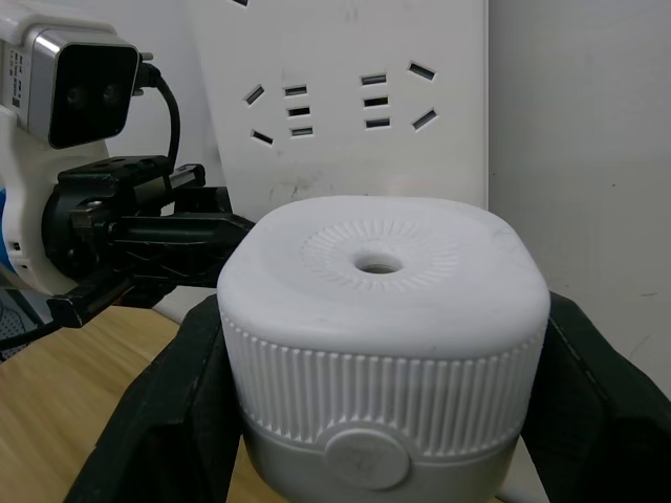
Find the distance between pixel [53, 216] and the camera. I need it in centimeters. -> 15.2 centimeters
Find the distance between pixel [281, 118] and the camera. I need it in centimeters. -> 12.9 centimeters
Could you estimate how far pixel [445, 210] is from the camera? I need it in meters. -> 0.091 meters
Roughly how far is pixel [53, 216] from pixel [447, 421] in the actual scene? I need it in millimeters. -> 158 millimeters
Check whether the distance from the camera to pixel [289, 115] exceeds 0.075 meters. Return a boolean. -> true
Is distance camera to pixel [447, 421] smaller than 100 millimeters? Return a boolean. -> true
